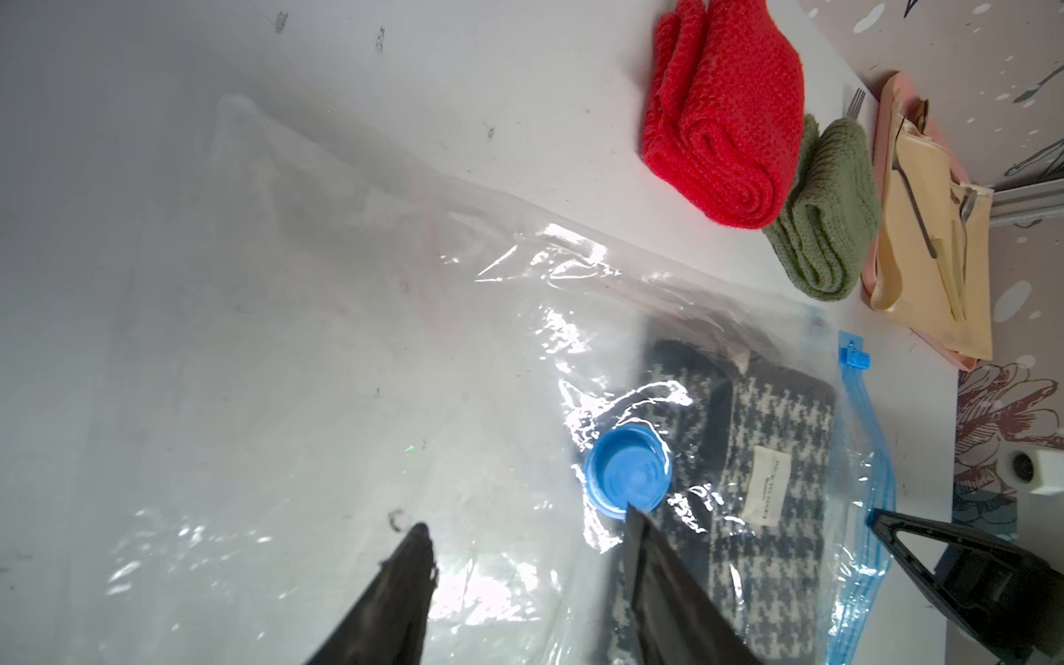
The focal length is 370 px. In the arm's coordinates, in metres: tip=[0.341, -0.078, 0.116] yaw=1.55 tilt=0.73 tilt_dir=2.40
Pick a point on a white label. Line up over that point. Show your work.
White label: pixel (766, 492)
Spot straight below the gripper: (424, 444)
Offset right in the image ≈ 0.223 m
Offset up in the image ≈ -0.048 m
Image right, in the arm's axes = (cos(yaw), sin(yaw)) = (cos(1.55), sin(1.55)) = (0.021, 1.000)
Image up, in the arm's axes = (-sin(yaw), cos(yaw)) = (-1.000, 0.021)
Move = offset right × image right + offset up × image up = 0.223 × (0.021, 1.000) + (-0.048) × (-1.000, 0.021) = (0.053, 0.222) m
Goal = tip + move = (0.341, -0.078) + (0.053, 0.222) = (0.394, 0.144) m
Length of the move = √(0.053² + 0.222²) = 0.228 m
Lined up before moving (within 0.02 m)? 0.228 ≥ 0.02, so no
